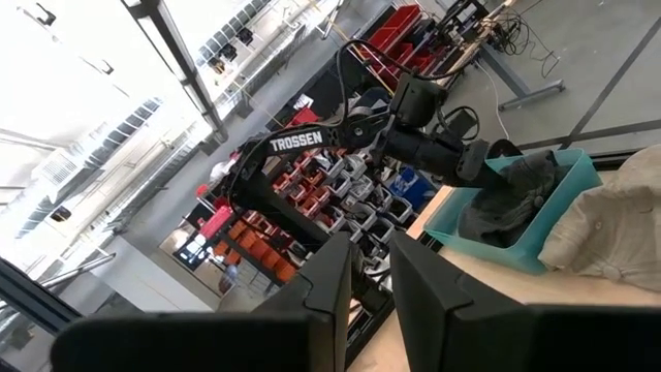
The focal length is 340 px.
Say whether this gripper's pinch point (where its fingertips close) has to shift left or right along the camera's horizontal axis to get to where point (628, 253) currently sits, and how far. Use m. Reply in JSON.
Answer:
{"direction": "right", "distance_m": 0.312}

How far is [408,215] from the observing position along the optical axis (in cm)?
241.3

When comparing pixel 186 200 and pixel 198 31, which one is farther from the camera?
pixel 186 200

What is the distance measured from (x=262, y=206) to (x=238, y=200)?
4.6 centimetres

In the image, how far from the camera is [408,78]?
1.634ft

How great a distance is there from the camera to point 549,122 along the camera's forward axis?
8.091 ft

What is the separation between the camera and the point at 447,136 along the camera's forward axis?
20.64 inches

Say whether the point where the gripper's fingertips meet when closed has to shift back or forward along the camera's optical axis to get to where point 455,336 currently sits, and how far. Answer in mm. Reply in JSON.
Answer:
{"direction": "back", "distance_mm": 52}

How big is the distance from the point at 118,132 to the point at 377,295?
3.687 m

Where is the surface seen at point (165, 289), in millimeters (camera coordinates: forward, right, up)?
(4561, -2281, -1399)

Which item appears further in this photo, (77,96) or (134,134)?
(134,134)

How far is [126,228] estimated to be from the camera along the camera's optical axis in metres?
4.471

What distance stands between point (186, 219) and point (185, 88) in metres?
1.926

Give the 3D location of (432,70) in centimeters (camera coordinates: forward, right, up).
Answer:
(269.7, 81.5, 95.0)

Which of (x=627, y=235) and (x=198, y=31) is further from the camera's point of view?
(x=198, y=31)

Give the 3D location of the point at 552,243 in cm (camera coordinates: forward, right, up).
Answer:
(41.3, 27.5, -6.9)

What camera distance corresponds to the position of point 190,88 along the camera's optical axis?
327.2 centimetres

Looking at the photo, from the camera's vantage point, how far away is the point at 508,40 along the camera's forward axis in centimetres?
322.9

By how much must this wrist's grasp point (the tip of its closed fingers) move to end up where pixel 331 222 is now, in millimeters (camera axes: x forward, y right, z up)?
(2221, -15, -223)

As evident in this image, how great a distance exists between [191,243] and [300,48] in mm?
3093

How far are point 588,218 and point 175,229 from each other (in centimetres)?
483.1

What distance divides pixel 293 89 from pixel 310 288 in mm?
4833

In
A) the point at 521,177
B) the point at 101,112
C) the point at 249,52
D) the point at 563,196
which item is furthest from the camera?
the point at 249,52

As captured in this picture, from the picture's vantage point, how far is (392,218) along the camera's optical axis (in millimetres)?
2386

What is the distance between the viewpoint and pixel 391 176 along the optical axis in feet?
8.813

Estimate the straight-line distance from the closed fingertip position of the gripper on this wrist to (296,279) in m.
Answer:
0.041

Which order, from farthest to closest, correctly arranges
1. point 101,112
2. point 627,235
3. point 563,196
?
point 101,112
point 563,196
point 627,235
